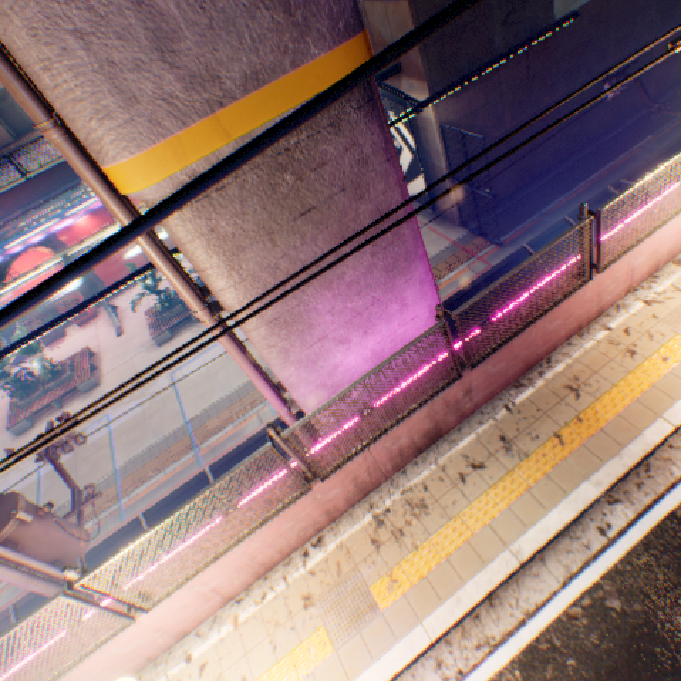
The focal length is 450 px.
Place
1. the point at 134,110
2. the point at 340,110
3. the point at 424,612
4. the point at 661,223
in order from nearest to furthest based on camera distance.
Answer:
1. the point at 134,110
2. the point at 340,110
3. the point at 424,612
4. the point at 661,223

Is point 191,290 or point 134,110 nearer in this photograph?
point 134,110

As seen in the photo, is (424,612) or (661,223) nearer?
(424,612)

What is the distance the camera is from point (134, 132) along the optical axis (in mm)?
4475

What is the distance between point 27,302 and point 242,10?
4.39 meters

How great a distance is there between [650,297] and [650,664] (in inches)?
203

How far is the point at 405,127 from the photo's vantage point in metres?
16.9

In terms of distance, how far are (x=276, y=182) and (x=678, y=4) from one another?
81.5ft

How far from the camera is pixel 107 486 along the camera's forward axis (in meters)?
17.6

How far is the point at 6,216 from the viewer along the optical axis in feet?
74.8

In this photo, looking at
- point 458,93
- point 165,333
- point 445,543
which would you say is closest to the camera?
point 445,543

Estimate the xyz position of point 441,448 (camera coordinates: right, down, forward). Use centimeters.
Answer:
(155, 162, 692)

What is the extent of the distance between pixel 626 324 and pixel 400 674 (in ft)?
19.4

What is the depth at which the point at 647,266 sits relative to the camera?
7.23 m

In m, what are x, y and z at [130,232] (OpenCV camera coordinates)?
(-0.52, -0.27, 1.16)

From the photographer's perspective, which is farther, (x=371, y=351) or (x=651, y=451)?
(x=371, y=351)

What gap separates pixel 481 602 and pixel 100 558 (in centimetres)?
1513

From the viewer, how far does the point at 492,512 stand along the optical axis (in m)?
6.08

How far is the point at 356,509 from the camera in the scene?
6814 mm

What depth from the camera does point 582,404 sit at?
257 inches

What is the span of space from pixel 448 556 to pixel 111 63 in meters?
6.56

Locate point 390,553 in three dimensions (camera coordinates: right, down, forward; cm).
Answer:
(69, 284, 627)

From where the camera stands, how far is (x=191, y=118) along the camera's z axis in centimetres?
460
